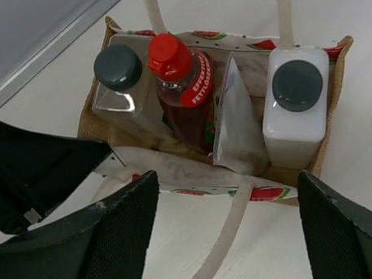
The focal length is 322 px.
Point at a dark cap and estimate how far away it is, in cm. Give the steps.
Location: (297, 84)
Edge pixels: (297, 59), (297, 112)
Size in pixels = 112 - 59 = 53 px
Actual size: about 3.8 cm
Depth = focal length * actual size / size in pixels = 322 * 3.8 / 53 = 23.1 cm
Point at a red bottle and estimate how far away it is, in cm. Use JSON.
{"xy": [182, 94], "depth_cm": 24.7}
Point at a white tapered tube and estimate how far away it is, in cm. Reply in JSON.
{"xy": [236, 118], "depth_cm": 23.2}
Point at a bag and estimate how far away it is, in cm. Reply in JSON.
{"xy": [338, 73], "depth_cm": 24.6}
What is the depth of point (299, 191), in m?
0.145
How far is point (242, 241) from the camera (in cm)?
37.3
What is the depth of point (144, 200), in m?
0.124
